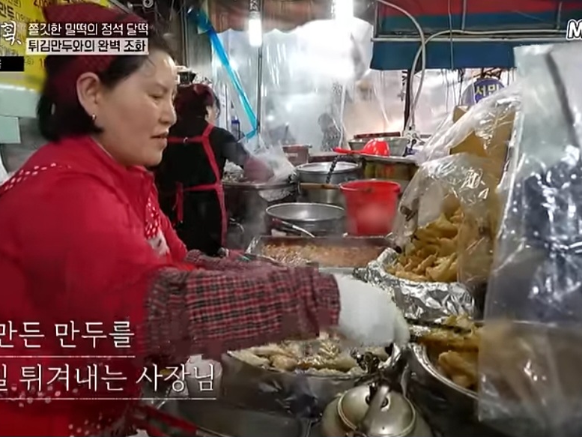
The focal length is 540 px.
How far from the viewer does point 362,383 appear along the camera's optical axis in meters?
0.72

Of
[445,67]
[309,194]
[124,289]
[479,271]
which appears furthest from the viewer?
[445,67]

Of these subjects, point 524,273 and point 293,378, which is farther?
point 293,378

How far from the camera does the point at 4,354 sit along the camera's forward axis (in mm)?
599

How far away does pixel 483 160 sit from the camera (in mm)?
993

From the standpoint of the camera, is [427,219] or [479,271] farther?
[427,219]

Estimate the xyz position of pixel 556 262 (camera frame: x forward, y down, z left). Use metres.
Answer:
(0.47, 0.04, -0.23)

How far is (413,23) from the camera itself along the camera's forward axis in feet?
7.26

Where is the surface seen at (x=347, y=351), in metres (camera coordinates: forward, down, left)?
(0.85, 0.21, -0.09)

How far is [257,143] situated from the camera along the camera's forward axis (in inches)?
133

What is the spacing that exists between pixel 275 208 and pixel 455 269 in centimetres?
84

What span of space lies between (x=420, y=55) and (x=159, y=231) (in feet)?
5.99

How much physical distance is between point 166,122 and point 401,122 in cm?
365

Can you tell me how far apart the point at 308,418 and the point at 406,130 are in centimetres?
232

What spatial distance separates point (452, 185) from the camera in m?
1.02

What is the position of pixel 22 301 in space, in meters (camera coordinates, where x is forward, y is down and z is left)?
(0.57, 0.09, 0.29)

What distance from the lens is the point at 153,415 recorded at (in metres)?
0.70

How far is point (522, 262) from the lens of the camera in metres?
0.50

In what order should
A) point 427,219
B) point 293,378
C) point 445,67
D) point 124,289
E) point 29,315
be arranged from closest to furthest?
point 124,289 → point 29,315 → point 293,378 → point 427,219 → point 445,67

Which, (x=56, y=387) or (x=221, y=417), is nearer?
(x=56, y=387)

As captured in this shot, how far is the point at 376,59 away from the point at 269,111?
164cm

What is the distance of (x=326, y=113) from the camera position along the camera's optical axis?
13.5 feet

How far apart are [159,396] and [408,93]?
85.6 inches
